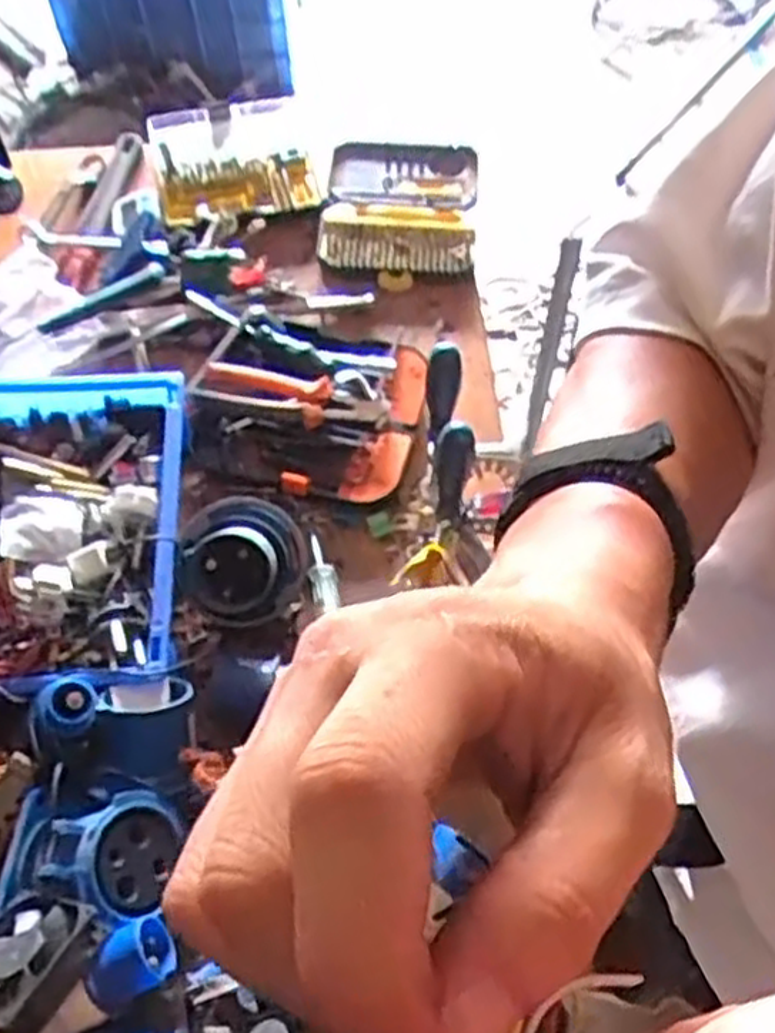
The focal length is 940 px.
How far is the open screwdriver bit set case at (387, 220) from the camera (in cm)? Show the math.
Opposite edges: (318, 228), (473, 228)
Actual span ≈ 19.3 cm
Apparent span = 473 - 318 = 155 px
Distance from the camera = focal length · actual span / apparent span = 940 · 19.3 / 155 = 117.0 cm
